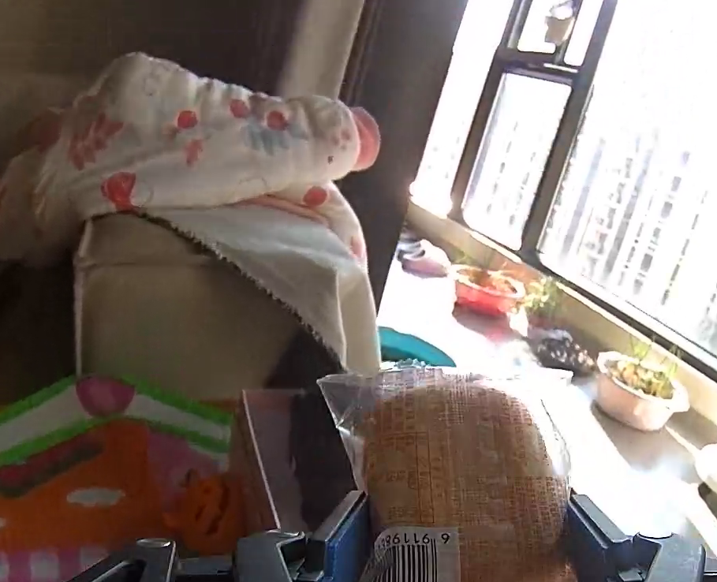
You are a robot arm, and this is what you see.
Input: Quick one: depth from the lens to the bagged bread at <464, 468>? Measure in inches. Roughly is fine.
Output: 5 inches.
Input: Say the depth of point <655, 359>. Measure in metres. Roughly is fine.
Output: 2.03 metres.
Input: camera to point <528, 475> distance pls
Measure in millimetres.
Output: 117 millimetres.
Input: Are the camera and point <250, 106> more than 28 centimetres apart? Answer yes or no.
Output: Yes.
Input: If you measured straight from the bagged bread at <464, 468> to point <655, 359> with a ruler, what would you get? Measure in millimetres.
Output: 2215 millimetres.
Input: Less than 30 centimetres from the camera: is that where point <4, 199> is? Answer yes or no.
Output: No.
